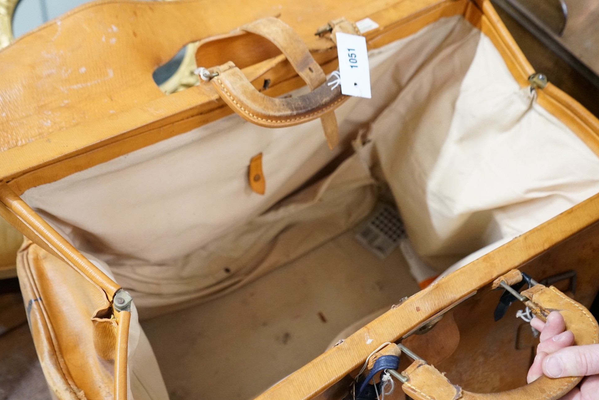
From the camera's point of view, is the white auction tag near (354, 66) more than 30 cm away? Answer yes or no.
Yes
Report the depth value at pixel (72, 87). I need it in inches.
Pixel (72, 87) sits about 17.2 in away.
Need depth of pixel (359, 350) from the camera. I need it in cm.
37.1 cm or so.
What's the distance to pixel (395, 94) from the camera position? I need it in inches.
That's 24.4 in.
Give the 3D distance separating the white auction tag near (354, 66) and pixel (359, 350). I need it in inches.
That's roughly 9.1 in.
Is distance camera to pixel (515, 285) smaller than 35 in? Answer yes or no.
Yes
